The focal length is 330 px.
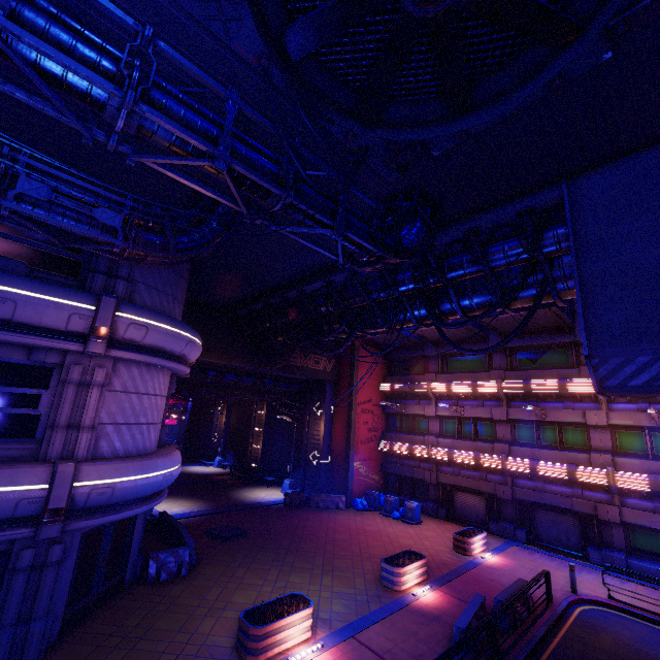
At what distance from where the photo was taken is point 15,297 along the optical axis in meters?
8.31

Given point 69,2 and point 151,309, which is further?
point 151,309

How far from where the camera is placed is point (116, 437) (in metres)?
10.4

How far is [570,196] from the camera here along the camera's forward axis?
8.27 metres

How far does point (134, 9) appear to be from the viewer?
5469 mm

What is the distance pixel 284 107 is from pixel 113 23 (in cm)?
311

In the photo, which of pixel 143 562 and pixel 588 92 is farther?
pixel 143 562

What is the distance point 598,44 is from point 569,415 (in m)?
19.7

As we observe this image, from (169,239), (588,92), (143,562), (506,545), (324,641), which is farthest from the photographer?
(506,545)

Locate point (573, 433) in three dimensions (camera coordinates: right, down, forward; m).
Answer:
(14.18, 6.03, 19.19)

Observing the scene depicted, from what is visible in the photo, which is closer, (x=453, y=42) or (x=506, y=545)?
(x=453, y=42)

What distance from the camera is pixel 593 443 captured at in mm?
18234

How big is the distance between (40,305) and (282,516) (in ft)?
60.0

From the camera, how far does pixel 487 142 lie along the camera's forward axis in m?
7.54

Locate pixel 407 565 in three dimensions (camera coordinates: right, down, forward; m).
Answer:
(3.12, 9.44, 13.22)

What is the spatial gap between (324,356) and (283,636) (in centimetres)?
1926

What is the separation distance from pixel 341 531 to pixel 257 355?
12.1m

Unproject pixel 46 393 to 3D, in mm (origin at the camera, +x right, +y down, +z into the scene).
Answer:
(-8029, 1799, 9359)

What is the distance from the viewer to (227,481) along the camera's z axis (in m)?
30.2

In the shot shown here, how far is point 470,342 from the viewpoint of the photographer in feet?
79.0

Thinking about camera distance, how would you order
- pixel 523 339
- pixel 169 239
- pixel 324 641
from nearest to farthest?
pixel 169 239
pixel 324 641
pixel 523 339

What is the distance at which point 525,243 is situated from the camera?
9844 mm

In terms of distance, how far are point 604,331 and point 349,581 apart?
12984 mm
